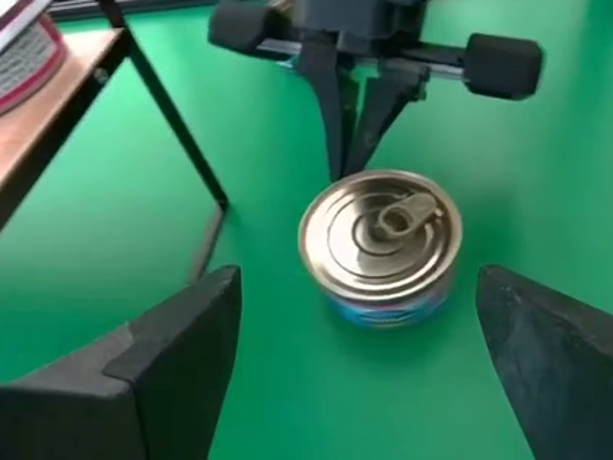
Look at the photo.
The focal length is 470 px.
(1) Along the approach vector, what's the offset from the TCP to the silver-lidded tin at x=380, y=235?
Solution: 129mm
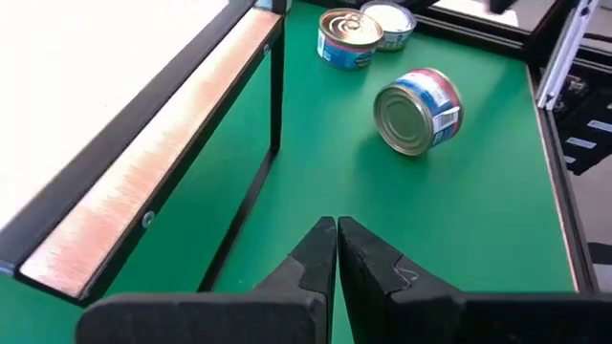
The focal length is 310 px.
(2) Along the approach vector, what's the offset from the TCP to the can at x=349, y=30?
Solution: 348mm
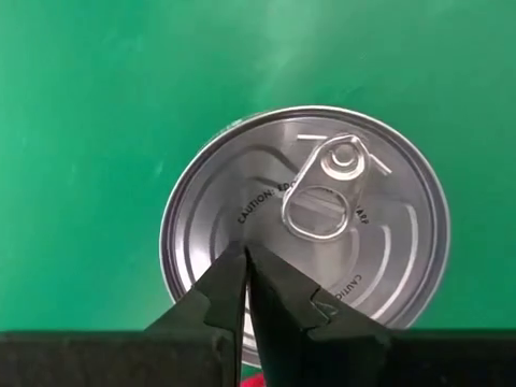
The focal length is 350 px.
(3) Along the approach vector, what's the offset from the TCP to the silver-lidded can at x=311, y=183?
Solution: 15mm
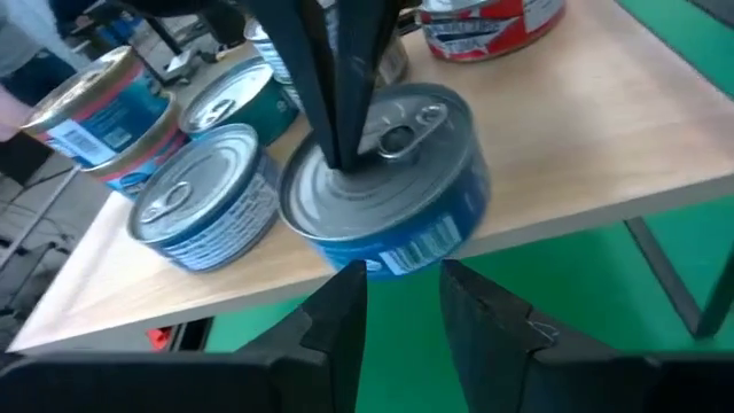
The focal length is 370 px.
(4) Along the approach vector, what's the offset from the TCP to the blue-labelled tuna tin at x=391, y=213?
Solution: 25mm
